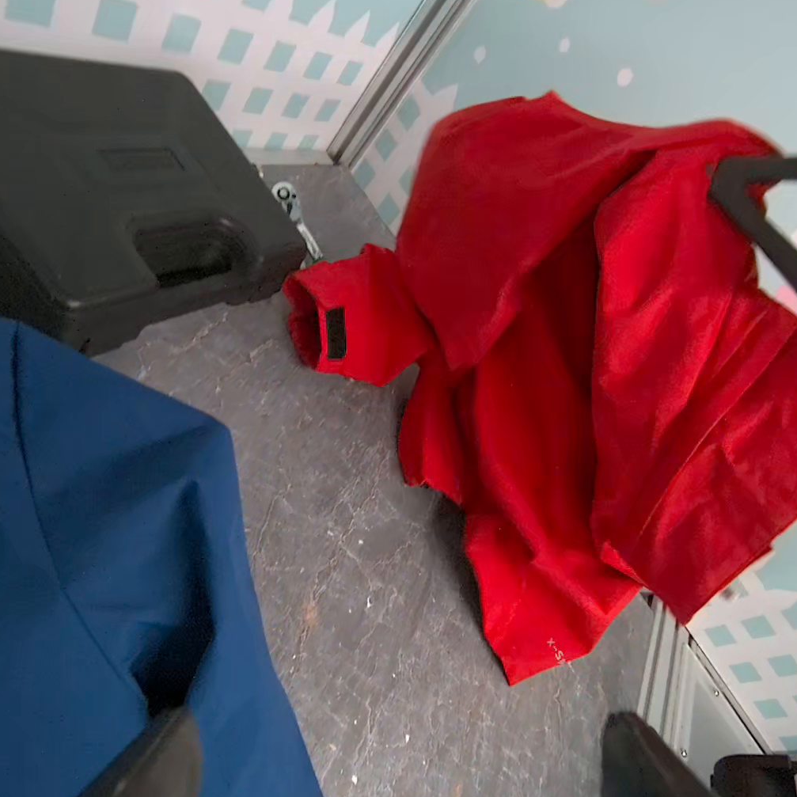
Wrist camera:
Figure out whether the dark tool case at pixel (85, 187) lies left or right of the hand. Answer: left
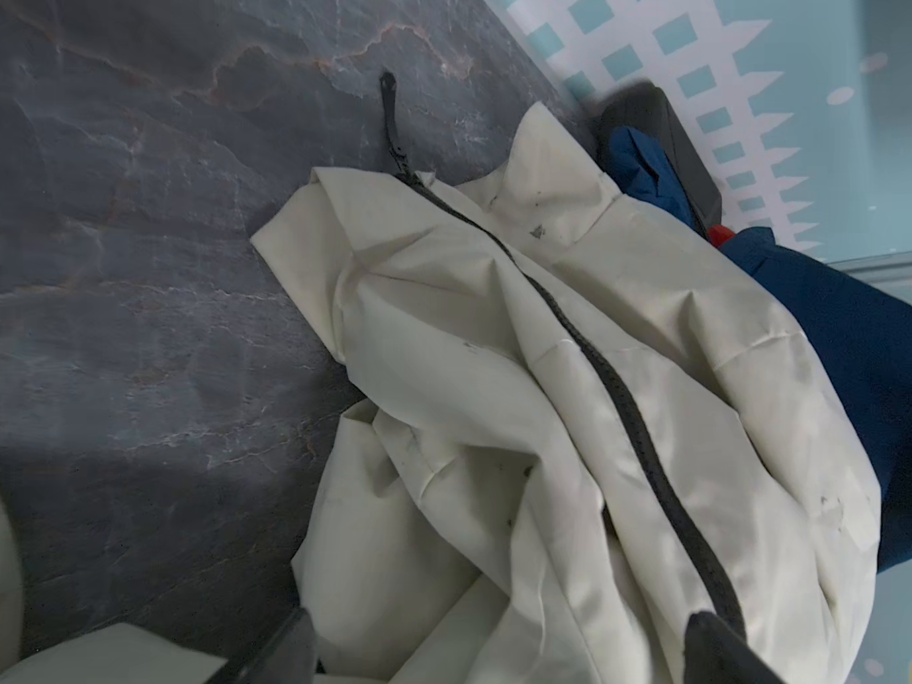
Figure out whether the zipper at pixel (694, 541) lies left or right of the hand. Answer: right
